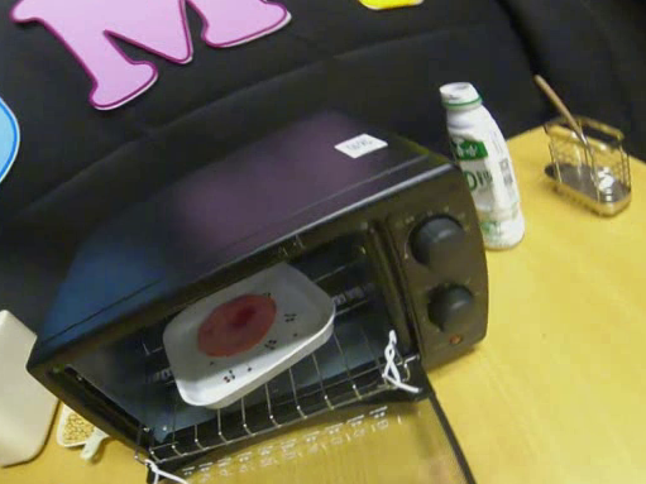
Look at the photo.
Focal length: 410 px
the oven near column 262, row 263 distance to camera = 240 mm
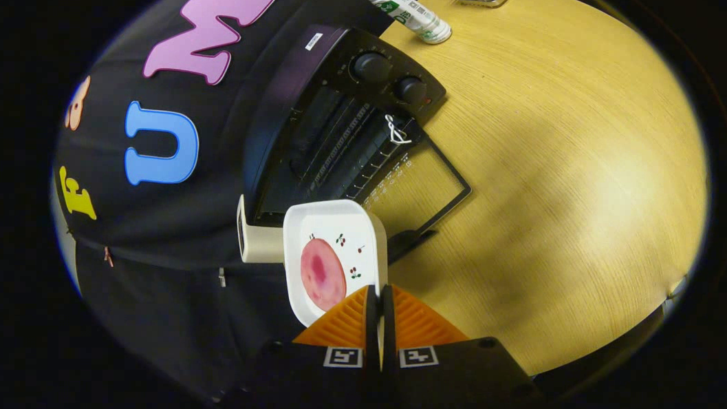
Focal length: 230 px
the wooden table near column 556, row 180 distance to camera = 178 mm
